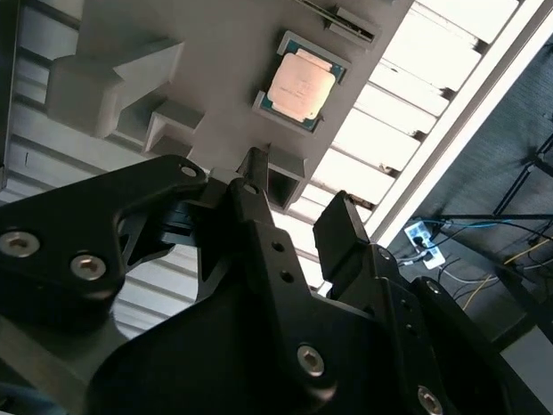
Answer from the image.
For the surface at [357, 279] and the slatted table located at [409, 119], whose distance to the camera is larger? slatted table located at [409, 119]
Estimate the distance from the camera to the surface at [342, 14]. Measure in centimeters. 23.7
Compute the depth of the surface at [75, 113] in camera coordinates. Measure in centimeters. 15.7
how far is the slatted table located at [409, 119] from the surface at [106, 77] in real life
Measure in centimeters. 24.1
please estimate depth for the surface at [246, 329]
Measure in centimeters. 7.2
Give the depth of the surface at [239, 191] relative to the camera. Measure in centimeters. 10.9
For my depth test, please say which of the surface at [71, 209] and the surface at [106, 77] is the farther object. surface at [106, 77]
